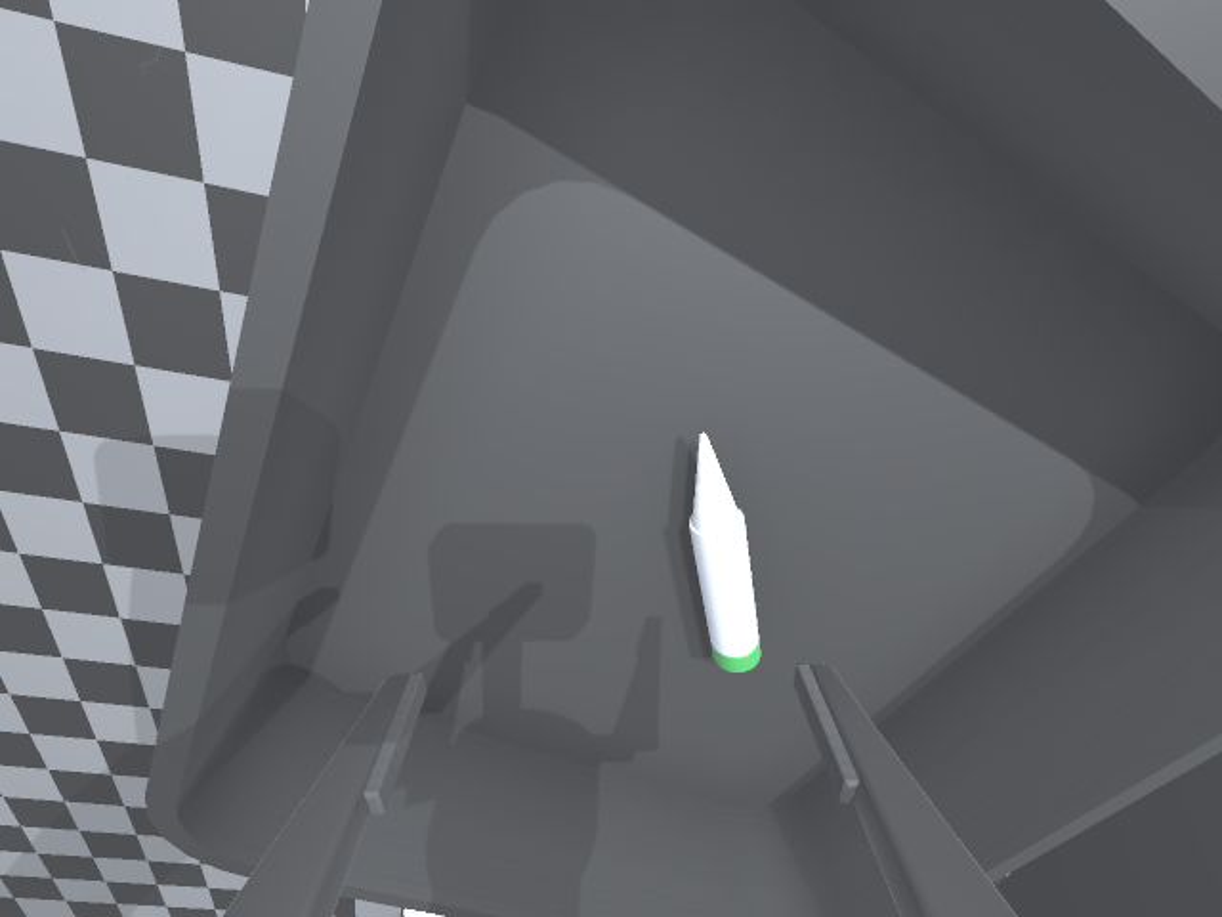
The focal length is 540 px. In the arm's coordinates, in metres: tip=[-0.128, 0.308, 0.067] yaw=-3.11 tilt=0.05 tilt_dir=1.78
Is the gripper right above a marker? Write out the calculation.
Marker: at (724, 566)
Spot straight below the gripper: (603, 438)
Error right in the image ≈ 0.037 m
Error up in the image ≈ -0.037 m
Image right, in the arm's axes = (cos(yaw), sin(yaw)) = (cos(-3.11), sin(-3.11)) = (-1.000, -0.032)
Image up, in the arm's axes = (-sin(yaw), cos(yaw)) = (0.032, -1.000)
Move = error right * image right + error up * image up = 0.037 * (-1.000, -0.032) + (-0.037) * (0.032, -1.000) = (-0.038, 0.036) m
Goal = tip + move = (-0.128, 0.308) + (-0.038, 0.036) = (-0.166, 0.344) m
Length of the move = sqrt((-0.038)^2 + 0.036^2) = 0.052 m
Lined up (within 0.02 m)? 0.052 >= 0.02, so no
